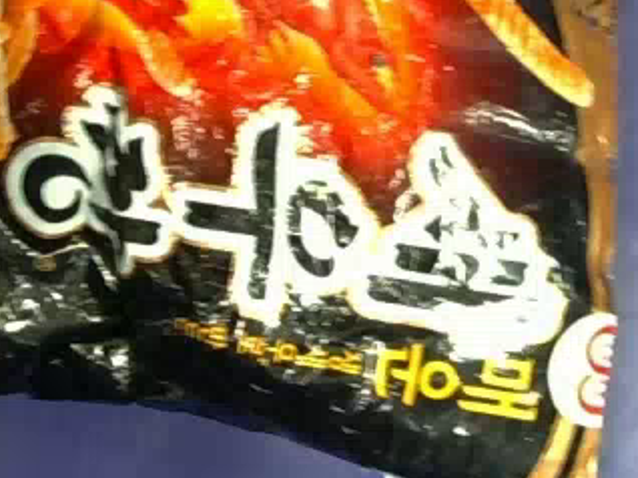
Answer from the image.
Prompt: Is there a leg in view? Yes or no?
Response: No.

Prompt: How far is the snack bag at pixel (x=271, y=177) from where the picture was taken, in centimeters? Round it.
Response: 17 cm, roughly.

